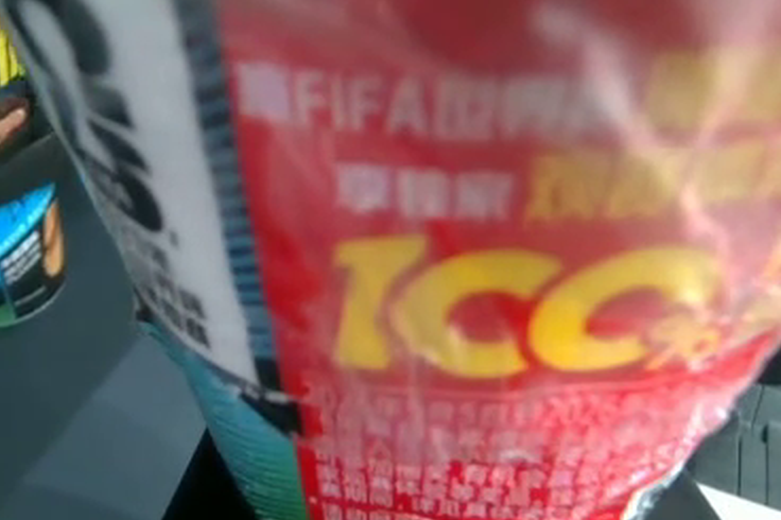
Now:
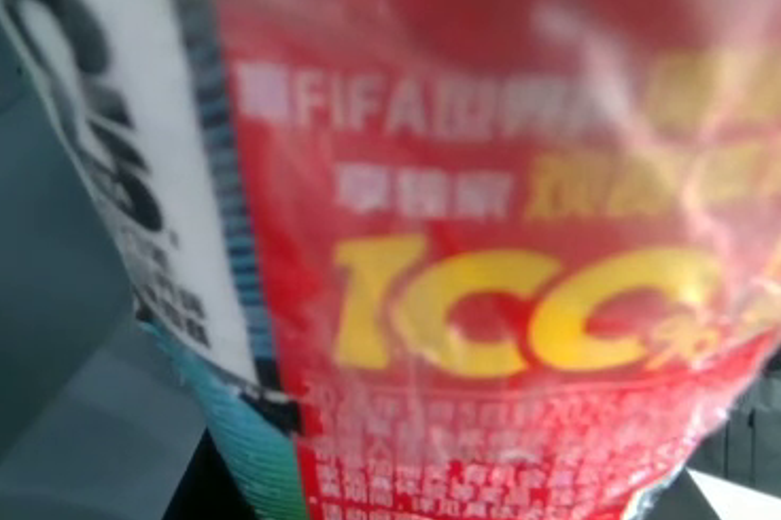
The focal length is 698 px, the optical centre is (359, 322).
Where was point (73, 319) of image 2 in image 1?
[99, 328]
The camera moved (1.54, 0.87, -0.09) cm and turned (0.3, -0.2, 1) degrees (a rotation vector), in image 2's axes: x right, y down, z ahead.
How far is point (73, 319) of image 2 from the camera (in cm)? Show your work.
Same point in image 1: (99, 328)
Lens distortion: small
Without the rotation = (99, 328) rotated by (-0.3, 0.2, -1) degrees = (102, 336)
Shift in x = 102 - 73 = 29 px
Pixels from centre = 102 - 359 = -257 px
Depth = (focal length * move right - pixels from centre * move ahead) / shift = (698 * 1.54 - (-257) * (-0.09)) / 29 = (1074.92 - 23.13) / 29 = 1051.79 / 29 = 36.3 cm
